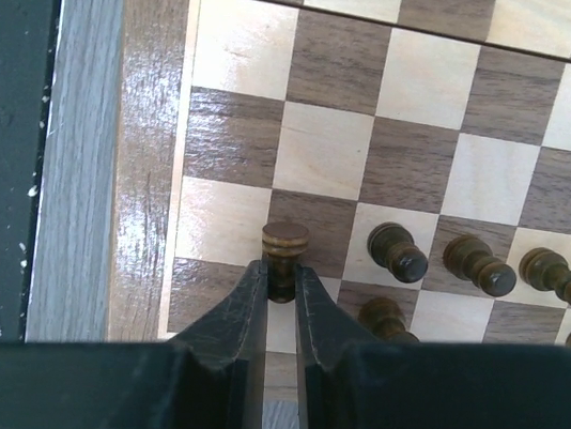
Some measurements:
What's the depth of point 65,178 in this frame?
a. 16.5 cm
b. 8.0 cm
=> a. 16.5 cm
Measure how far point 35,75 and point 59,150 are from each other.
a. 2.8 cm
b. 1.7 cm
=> a. 2.8 cm
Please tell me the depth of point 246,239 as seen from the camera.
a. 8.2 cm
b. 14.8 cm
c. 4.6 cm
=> b. 14.8 cm
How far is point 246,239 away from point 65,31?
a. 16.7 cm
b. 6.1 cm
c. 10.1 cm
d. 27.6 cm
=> c. 10.1 cm
